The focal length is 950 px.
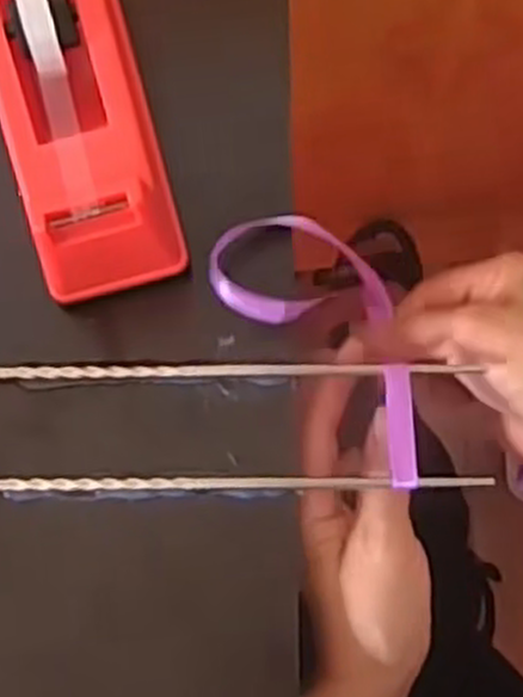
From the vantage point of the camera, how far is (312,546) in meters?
0.395

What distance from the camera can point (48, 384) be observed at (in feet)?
1.335

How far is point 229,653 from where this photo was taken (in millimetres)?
370

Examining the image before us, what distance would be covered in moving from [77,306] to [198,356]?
61 mm

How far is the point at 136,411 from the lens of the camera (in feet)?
1.314

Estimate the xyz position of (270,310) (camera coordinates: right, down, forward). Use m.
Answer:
(0.003, -0.015, 0.405)

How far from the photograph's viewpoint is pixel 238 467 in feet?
1.296

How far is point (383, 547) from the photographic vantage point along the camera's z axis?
38.6cm

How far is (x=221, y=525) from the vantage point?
1.266ft

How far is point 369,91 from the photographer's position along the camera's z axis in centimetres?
85.9

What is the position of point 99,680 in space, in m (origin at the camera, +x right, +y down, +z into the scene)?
(-0.064, 0.133, 0.366)

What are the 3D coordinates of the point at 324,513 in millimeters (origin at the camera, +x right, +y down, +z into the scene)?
(27, 72, 408)

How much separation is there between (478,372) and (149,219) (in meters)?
0.152

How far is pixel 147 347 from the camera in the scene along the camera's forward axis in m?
0.412
